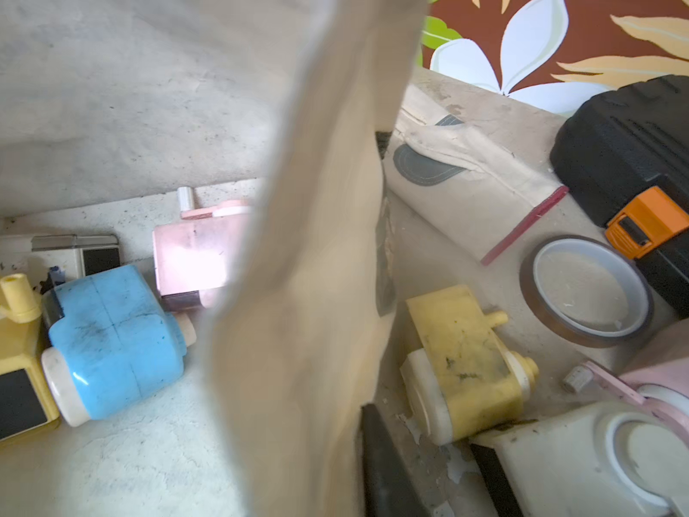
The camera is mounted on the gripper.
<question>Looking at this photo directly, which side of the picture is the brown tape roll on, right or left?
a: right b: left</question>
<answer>a</answer>
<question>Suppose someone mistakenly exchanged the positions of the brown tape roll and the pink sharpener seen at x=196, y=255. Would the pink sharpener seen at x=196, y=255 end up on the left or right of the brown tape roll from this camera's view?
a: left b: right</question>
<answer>b</answer>
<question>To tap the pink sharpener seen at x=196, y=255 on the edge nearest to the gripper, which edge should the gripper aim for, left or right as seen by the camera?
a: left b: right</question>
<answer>b</answer>
